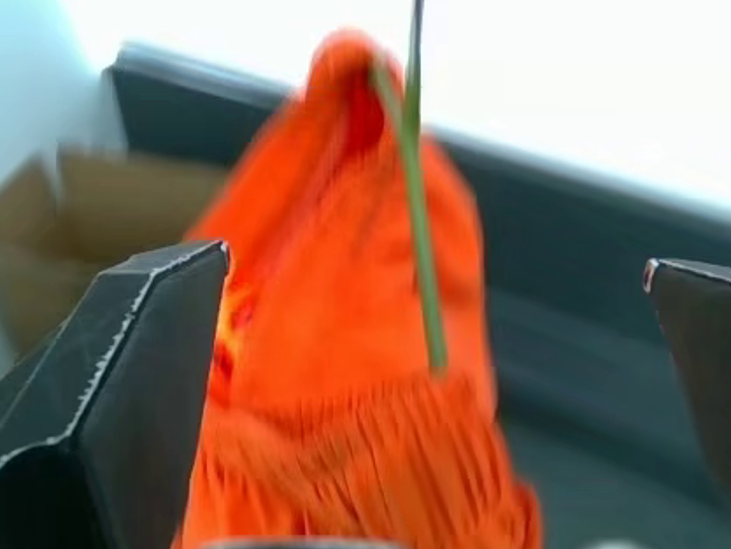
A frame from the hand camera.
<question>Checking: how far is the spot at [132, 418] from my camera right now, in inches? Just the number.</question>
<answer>2.7</answer>
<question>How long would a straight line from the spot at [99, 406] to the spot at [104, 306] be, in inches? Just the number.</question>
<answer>0.6</answer>
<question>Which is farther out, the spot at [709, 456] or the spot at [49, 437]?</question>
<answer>spot at [709, 456]</answer>
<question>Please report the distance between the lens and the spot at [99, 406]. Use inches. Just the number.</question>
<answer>2.5</answer>
